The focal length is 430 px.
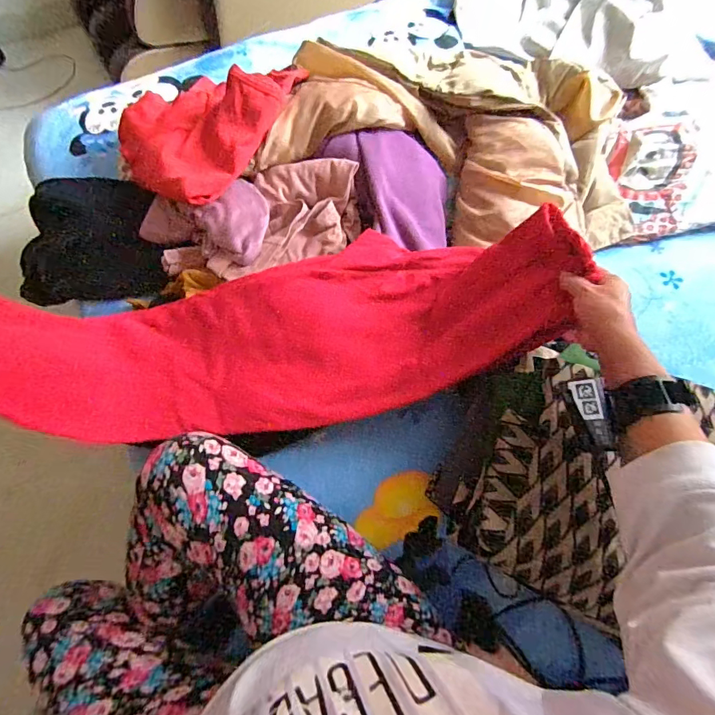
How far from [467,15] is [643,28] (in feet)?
1.15

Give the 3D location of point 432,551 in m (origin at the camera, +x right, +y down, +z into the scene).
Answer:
(0.100, 0.260, 0.603)

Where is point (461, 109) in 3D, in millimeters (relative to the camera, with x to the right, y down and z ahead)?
(164, -392, 652)

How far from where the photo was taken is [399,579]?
50.0 cm

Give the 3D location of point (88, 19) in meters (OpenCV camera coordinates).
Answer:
(-0.842, -1.056, 1.242)

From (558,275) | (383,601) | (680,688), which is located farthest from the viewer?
(558,275)

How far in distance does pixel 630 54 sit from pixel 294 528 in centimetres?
102.8

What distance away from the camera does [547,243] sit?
52.3 centimetres

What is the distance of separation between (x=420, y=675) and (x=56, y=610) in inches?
18.74

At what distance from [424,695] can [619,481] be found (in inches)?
9.15

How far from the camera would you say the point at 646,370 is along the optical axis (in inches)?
16.22

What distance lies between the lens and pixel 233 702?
0.39 metres

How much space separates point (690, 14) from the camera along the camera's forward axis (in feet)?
3.18

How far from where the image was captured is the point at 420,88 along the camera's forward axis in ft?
2.16

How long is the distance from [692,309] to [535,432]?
46.9cm

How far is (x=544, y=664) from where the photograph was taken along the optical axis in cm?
56.2

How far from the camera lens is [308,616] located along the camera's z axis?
0.46 m

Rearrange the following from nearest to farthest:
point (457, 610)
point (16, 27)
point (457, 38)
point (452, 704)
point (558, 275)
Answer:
1. point (452, 704)
2. point (558, 275)
3. point (457, 610)
4. point (457, 38)
5. point (16, 27)

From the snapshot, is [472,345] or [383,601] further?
[472,345]

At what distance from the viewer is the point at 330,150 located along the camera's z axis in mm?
656

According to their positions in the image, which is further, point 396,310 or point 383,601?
point 396,310

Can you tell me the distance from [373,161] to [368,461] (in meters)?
0.45

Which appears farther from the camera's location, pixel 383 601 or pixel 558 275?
pixel 558 275
